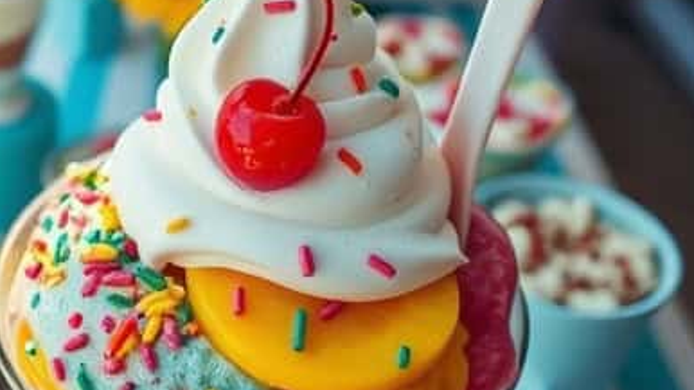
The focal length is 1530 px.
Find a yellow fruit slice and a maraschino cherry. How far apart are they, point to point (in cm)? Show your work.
Yellow fruit slice: at (326, 342), depth ≈ 31.9 cm
Maraschino cherry: at (275, 110), depth ≈ 32.7 cm
Offset in the image plane ≈ 4.9 cm
Depth offset = 32.7 - 31.9 = 0.8 cm
Straight-line distance = √(offset in the image plane² + depth offset²) = √(4.9² + 0.8²) = 5.0 cm
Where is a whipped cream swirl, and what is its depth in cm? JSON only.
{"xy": [351, 166], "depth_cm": 33.5}
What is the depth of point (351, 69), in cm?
35.8
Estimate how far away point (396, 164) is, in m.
0.339
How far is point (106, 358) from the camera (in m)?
0.314
